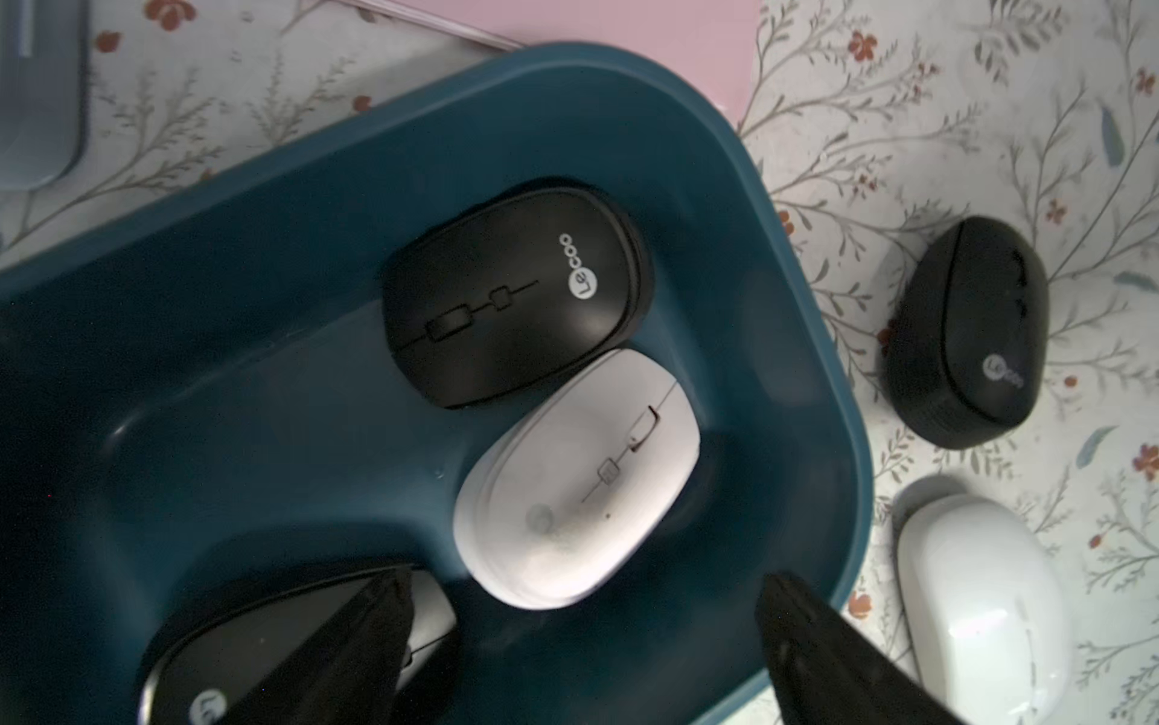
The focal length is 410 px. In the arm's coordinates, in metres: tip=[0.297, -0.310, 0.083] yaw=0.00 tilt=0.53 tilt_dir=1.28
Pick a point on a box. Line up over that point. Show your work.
Box: pixel (815, 377)
Where the gripper would land: (562, 542)
Error right in the picture ≈ 0.067 m
Error up in the picture ≈ 0.047 m
Picture right, in the arm's axes = (cos(yaw), sin(yaw)) = (cos(0.00), sin(0.00)) = (1.000, 0.000)
Picture up, in the arm's axes = (-sin(yaw), cos(yaw)) = (0.000, 1.000)
Move = error right × picture right + error up × picture up = 0.067 × (1.000, 0.000) + 0.047 × (0.000, 1.000) = (0.067, 0.047) m
Target = tip + move = (0.297, -0.310) + (0.067, 0.047) = (0.364, -0.263) m
Length of the move = √(0.067² + 0.047²) = 0.082 m
Lined up to begin with (within 0.02 m)? 0.082 ≥ 0.02, so no
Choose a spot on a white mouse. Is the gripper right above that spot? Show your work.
White mouse: pixel (577, 483)
Where the gripper would land: (562, 542)
Error right in the picture ≈ 0.005 m
Error up in the picture ≈ 0.016 m
Picture right, in the arm's axes = (cos(yaw), sin(yaw)) = (cos(0.00), sin(0.00)) = (1.000, 0.000)
Picture up, in the arm's axes = (-sin(yaw), cos(yaw)) = (0.000, 1.000)
Move = error right × picture right + error up × picture up = 0.005 × (1.000, 0.000) + 0.016 × (0.000, 1.000) = (0.005, 0.016) m
Target = tip + move = (0.297, -0.310) + (0.005, 0.016) = (0.302, -0.294) m
Length of the move = √(0.005² + 0.016²) = 0.017 m
Lined up (within 0.02 m)? 0.017 < 0.02, so yes
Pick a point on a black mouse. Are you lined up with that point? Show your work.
Black mouse: pixel (514, 296)
Where the gripper would land: (562, 542)
Error right in the picture ≈ -0.015 m
Error up in the picture ≈ 0.071 m
Picture right, in the arm's axes = (cos(yaw), sin(yaw)) = (cos(0.00), sin(0.00)) = (1.000, 0.000)
Picture up, in the arm's axes = (-sin(yaw), cos(yaw)) = (0.000, 1.000)
Move = error right × picture right + error up × picture up = -0.015 × (1.000, 0.000) + 0.071 × (0.000, 1.000) = (-0.015, 0.071) m
Target = tip + move = (0.297, -0.310) + (-0.015, 0.071) = (0.282, -0.239) m
Length of the move = √((-0.015)² + 0.071²) = 0.073 m
Lined up (within 0.02 m)? 0.073 ≥ 0.02, so no
